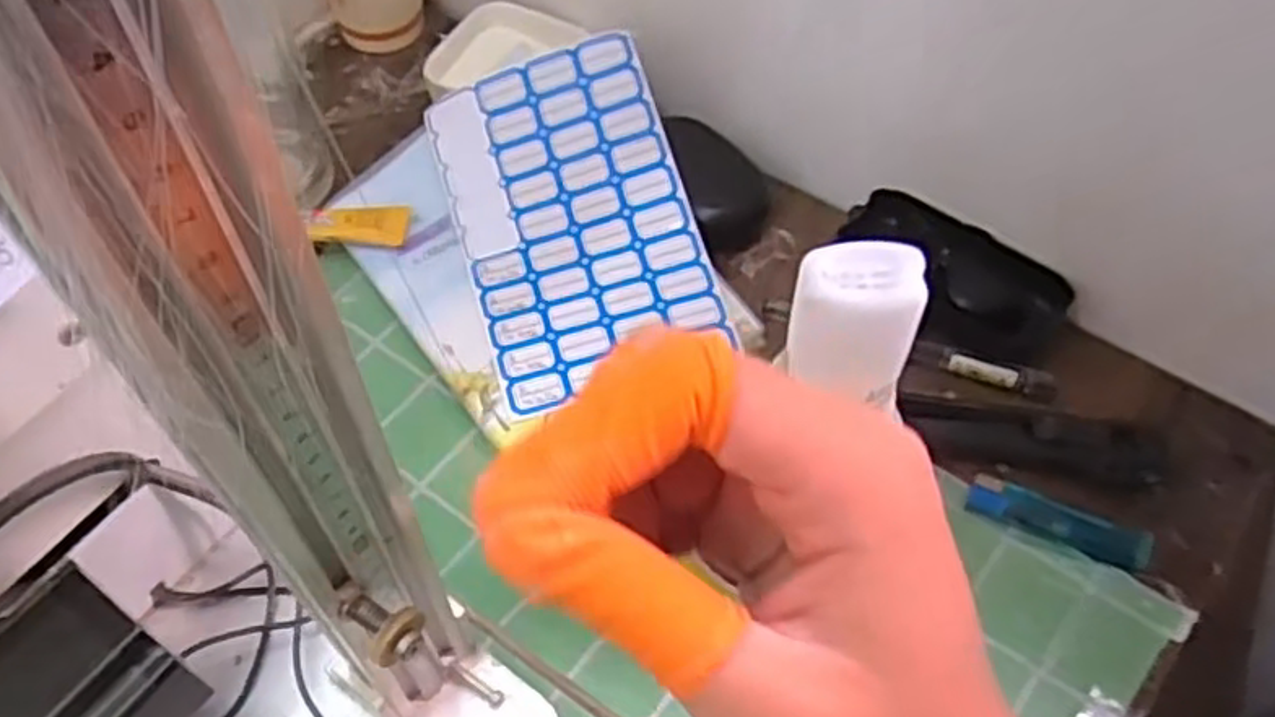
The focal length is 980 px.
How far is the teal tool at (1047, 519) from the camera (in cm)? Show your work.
Opposite edges: (966, 488), (1149, 558)
True size parallel to the image plane ≈ 8.6 cm
Size in the image = √((1149 - 966)² + (558 - 488)²) = 196 px
Distance = focal length × true size / size in the image = 980 × 8.6 / 196 = 43.0 cm
